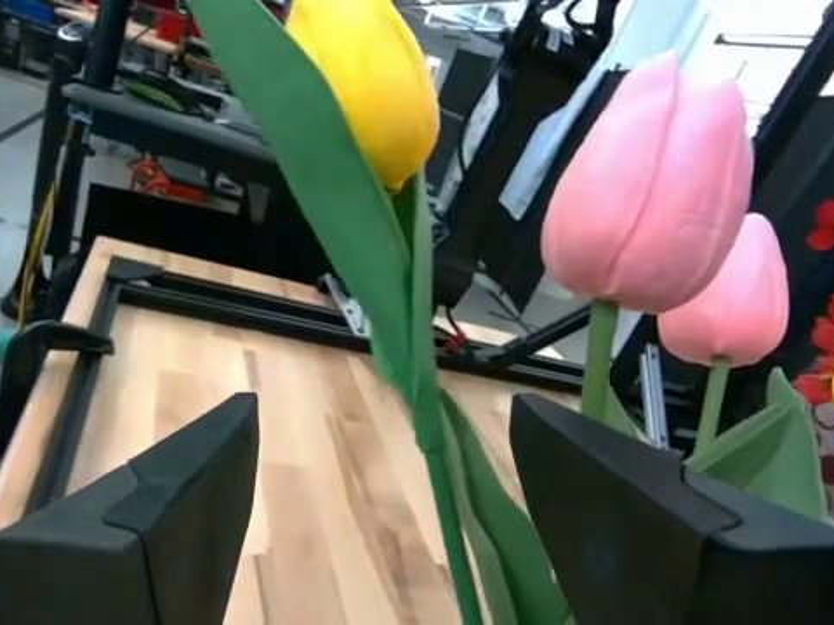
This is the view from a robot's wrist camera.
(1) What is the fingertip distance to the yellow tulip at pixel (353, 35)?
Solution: 0.072 m
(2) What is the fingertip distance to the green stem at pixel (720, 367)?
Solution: 0.120 m
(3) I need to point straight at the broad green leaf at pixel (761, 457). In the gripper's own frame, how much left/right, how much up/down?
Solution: right by 0.094 m and down by 0.024 m
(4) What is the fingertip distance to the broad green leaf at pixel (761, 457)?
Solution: 0.099 m
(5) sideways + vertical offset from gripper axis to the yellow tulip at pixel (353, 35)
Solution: left by 0.007 m and up by 0.069 m
